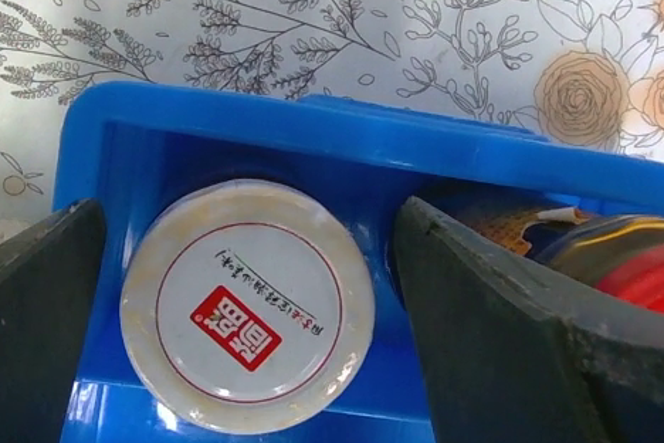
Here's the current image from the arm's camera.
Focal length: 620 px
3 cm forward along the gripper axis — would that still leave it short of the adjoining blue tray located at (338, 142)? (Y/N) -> N
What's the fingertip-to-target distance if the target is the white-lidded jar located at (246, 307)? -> The fingertips are 0.9 in from the white-lidded jar located at (246, 307).
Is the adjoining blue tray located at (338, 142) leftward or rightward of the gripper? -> Right, I think.
